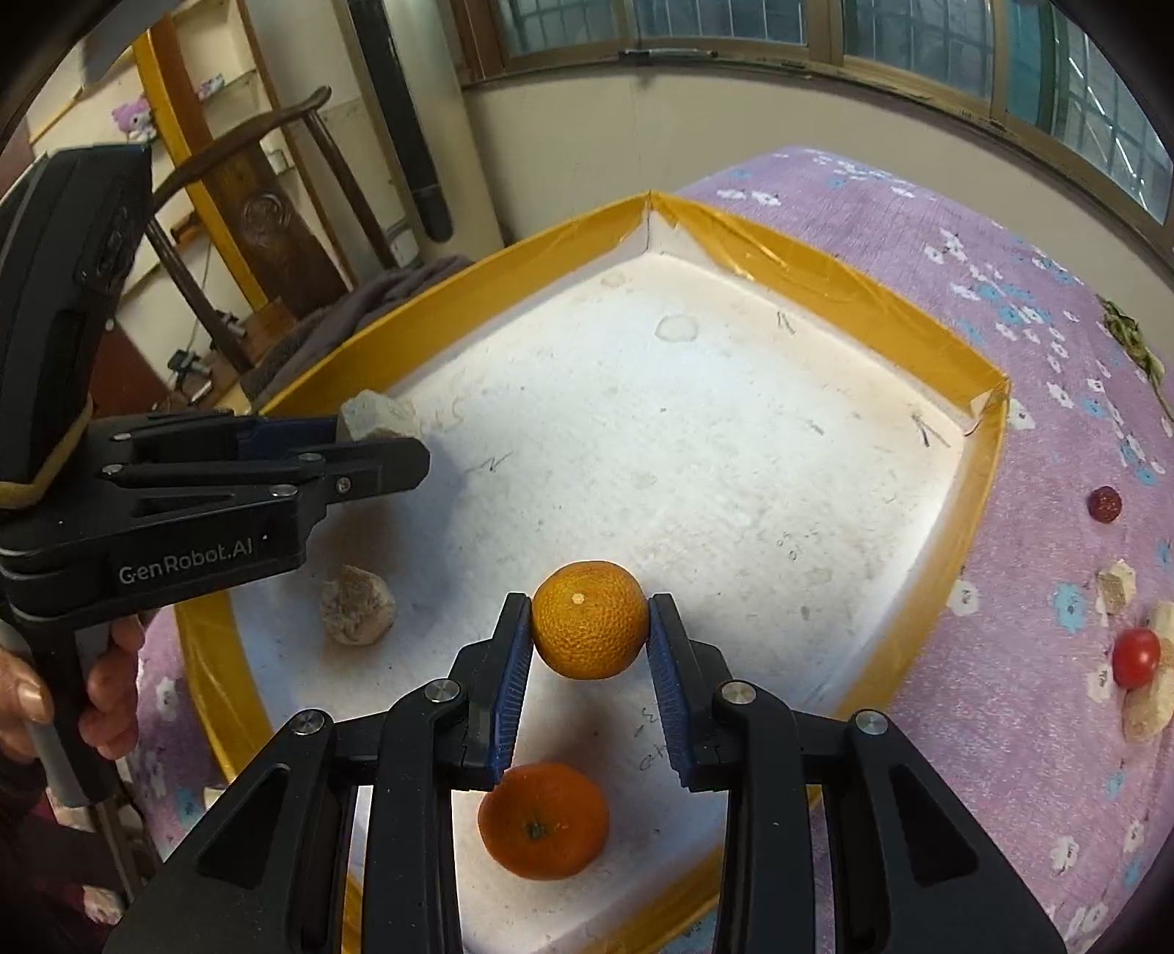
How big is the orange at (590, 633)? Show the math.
Actual span ≈ 3.0 cm
Endpoints: (590, 561), (590, 679)
Span in the image = 679 − 561 = 118 px
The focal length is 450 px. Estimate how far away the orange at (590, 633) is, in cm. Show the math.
Distance from the camera = focal length × actual span ÷ span in the image = 450 × 3.0 ÷ 118 = 11.4 cm
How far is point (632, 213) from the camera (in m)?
0.231
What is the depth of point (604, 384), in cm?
19.8
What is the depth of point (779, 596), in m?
0.139
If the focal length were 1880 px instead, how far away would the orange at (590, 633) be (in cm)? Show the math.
Distance from the camera = focal length × actual span ÷ span in the image = 1880 × 3.0 ÷ 118 = 47.8 cm
